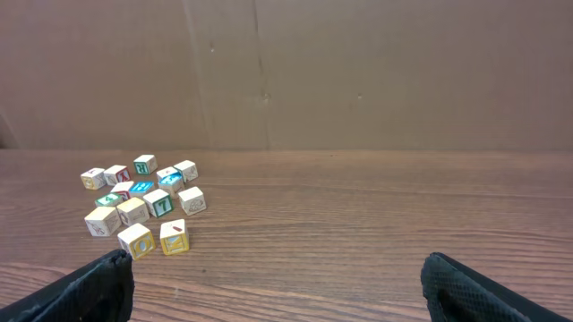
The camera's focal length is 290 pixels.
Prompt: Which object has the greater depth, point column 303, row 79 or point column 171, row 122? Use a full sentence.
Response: Looking at point column 303, row 79 and point column 171, row 122, the one further back is point column 171, row 122.

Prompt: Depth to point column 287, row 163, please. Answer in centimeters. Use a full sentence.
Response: The photo places point column 287, row 163 at a depth of 58.5 centimetres.

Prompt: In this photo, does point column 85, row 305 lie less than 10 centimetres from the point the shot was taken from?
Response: yes

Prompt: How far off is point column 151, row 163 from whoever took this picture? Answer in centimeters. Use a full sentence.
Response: The z-distance from the camera to point column 151, row 163 is 59.0 centimetres.

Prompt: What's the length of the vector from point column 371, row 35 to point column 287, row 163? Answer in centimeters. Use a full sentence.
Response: Point column 371, row 35 and point column 287, row 163 sit about 28.3 centimetres from each other.

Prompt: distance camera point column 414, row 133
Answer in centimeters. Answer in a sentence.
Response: The distance between the camera and point column 414, row 133 comes out to 57.9 centimetres.

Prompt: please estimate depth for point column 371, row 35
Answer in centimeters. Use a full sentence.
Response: The z-distance from the camera to point column 371, row 35 is 52.1 centimetres.

